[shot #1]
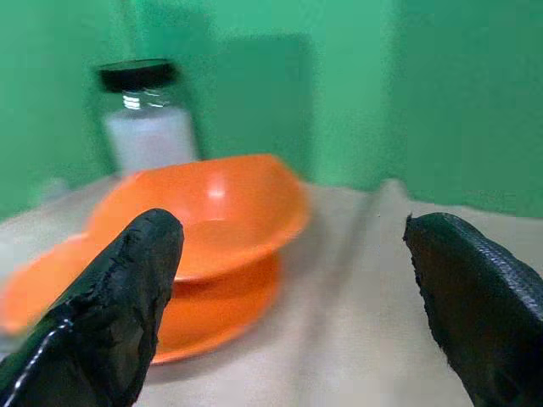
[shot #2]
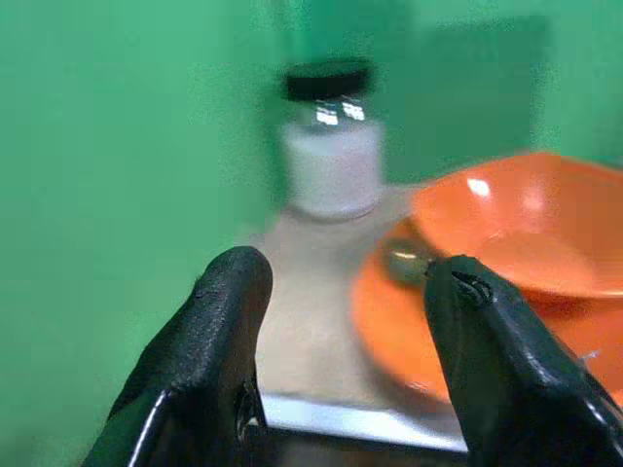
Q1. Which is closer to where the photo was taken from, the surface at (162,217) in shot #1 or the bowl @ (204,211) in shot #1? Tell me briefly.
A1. The surface at (162,217) in shot #1, I think.

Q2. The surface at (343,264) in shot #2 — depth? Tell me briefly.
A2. Looks like 37.9 cm.

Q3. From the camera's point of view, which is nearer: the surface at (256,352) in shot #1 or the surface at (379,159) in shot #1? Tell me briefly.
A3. Going with the surface at (256,352) in shot #1.

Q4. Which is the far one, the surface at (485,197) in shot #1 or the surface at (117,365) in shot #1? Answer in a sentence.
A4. That would be the surface at (485,197) in shot #1.

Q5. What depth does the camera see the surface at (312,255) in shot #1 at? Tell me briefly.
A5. About 31.7 cm from the camera.

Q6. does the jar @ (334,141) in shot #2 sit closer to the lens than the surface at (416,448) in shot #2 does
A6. Nope

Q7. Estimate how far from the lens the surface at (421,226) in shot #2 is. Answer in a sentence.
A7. That's 31.1 cm.

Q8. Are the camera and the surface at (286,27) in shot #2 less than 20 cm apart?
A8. Nope

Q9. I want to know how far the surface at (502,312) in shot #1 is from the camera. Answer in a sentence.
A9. It's 6.3 cm away.

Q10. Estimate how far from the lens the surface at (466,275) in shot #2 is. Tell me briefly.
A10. Close to 8.2 cm.

